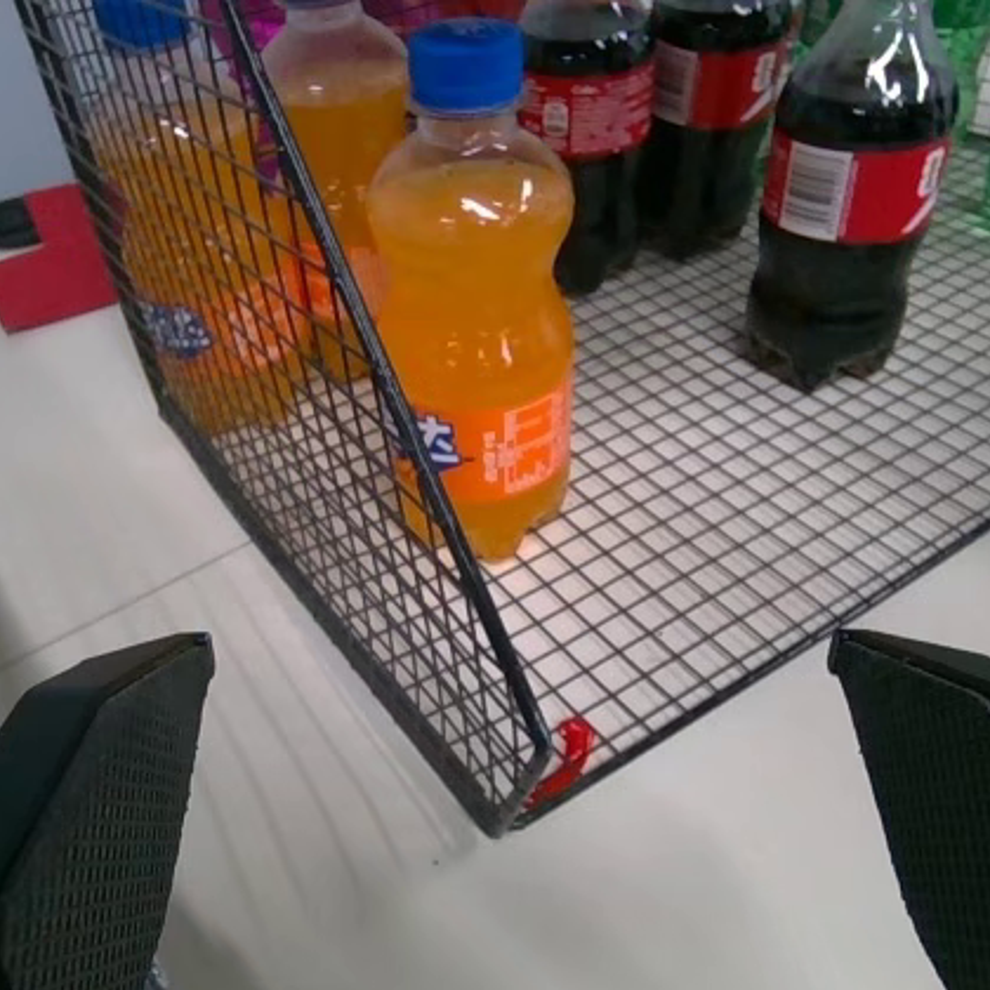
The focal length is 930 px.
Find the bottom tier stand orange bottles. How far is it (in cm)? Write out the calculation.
Location: (472, 295)
Opposite edges: (380, 293), (559, 293)
Size in the image = 559 - 380 = 179 px
Physical size ≈ 5.2 cm
Distance = focal length × physical size / size in the image = 930 × 5.2 / 179 = 27.0 cm
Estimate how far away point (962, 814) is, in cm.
8.0
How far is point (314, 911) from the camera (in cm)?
23.7
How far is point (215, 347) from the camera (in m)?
0.332
